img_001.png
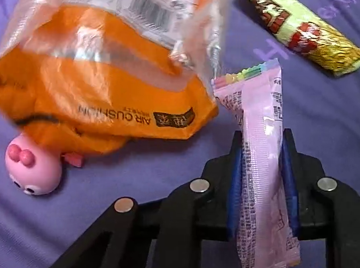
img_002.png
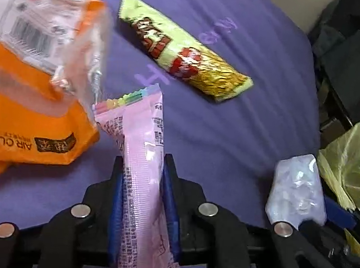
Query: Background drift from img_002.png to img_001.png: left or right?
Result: Right.
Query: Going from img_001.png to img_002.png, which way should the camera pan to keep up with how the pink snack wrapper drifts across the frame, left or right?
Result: Left.
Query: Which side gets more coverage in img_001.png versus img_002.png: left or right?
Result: Left.
